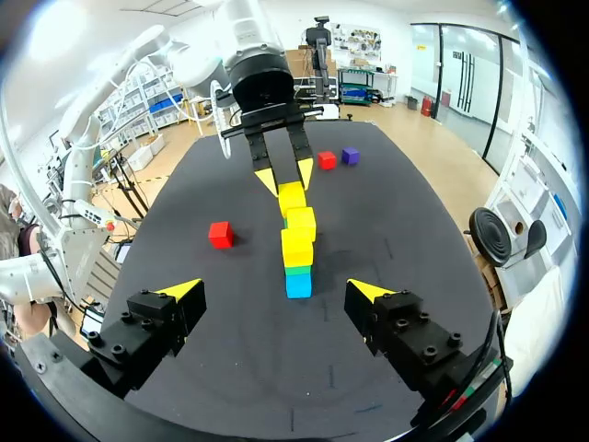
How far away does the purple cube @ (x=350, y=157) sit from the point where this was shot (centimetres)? 41.9 centimetres.
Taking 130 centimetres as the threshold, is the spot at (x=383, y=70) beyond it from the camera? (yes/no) Yes.
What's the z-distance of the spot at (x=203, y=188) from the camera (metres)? 0.427 metres.
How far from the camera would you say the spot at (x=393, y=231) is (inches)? 11.4 inches.
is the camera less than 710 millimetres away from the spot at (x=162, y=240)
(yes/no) Yes.
